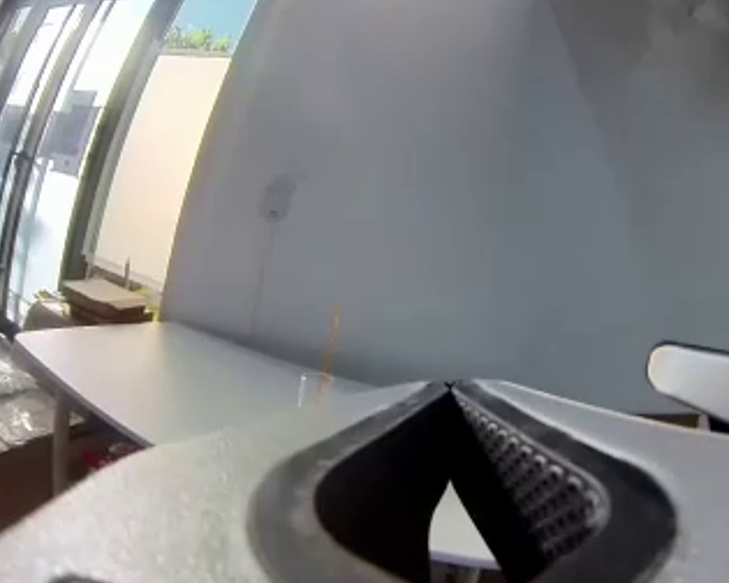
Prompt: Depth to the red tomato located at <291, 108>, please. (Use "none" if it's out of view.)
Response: none

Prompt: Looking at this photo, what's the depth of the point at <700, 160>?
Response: The camera is 89.8 centimeters from the point at <700, 160>.

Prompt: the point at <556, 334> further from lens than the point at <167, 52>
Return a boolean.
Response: False

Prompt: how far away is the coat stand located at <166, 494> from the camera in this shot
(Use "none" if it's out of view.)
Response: none

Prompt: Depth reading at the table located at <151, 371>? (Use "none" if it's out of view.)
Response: About 80.6 centimeters from the camera.

